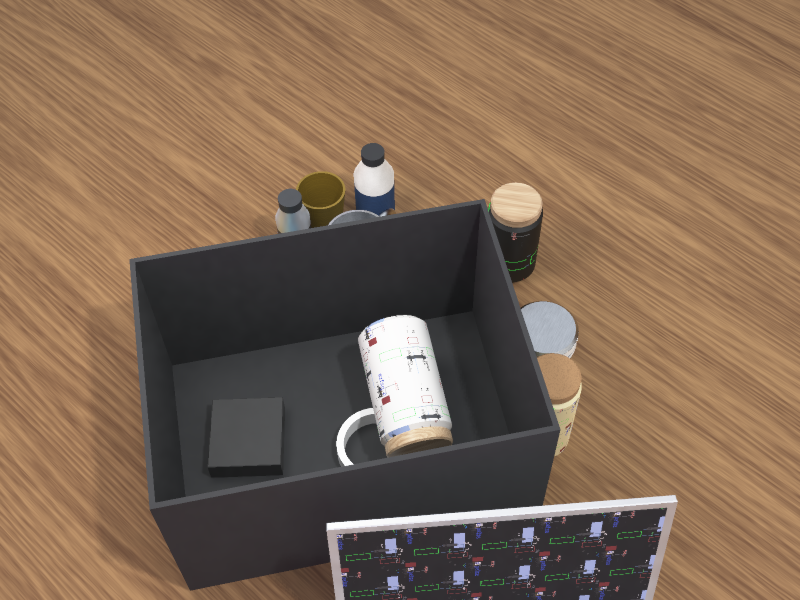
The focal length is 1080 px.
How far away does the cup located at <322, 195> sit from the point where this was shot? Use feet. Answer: 4.8 ft
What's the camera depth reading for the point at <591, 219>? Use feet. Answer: 4.9 ft
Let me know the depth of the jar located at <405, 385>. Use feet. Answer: 3.9 ft
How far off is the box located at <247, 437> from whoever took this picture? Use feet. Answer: 4.1 ft
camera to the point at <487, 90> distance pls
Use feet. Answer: 5.3 ft
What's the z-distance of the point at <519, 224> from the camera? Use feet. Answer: 4.3 ft
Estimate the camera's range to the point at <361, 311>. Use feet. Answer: 4.4 ft
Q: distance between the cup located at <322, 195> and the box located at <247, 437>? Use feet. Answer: 1.2 ft
